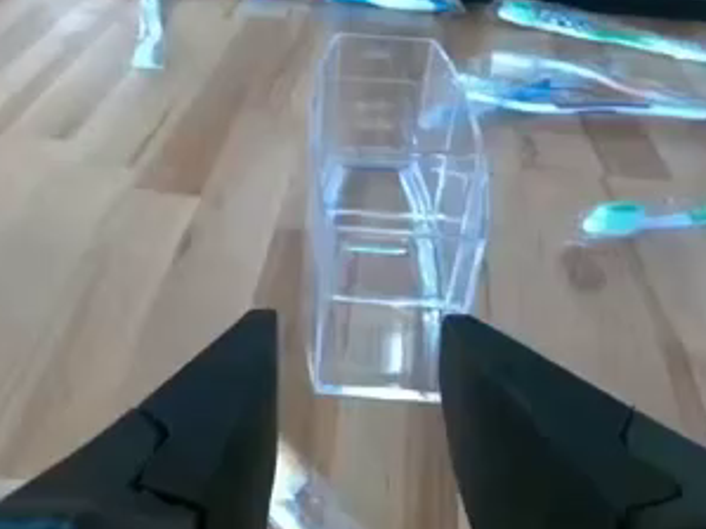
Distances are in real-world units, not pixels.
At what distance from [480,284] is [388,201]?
0.067 metres

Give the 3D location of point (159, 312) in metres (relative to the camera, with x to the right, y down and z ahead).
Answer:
(-0.077, 0.019, 0.298)

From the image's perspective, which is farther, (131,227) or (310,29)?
(310,29)

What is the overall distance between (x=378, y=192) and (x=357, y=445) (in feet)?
0.494

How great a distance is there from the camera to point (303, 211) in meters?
0.357

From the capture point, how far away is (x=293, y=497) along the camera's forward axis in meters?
0.239

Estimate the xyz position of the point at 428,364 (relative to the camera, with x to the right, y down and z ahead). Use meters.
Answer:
(0.027, 0.037, 0.287)

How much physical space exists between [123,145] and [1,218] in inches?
3.15

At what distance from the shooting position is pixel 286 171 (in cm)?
38.4

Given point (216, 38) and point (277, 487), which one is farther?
point (216, 38)

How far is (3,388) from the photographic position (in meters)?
0.263

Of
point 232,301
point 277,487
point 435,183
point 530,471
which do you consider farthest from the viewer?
point 435,183

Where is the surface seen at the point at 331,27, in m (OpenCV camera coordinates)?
(-0.016, -0.168, 0.533)

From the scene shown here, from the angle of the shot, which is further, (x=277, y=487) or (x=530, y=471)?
(x=277, y=487)

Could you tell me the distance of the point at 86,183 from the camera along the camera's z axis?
36.3cm

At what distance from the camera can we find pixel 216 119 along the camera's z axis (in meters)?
0.417

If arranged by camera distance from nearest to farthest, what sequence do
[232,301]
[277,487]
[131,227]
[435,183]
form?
[277,487] → [232,301] → [131,227] → [435,183]

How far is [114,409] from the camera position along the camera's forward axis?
0.260 m

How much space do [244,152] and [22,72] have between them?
6.62 inches

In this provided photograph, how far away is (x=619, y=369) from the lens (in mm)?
292

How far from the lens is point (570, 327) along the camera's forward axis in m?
0.308

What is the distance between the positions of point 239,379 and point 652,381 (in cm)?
24.0

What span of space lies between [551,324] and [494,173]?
0.109m
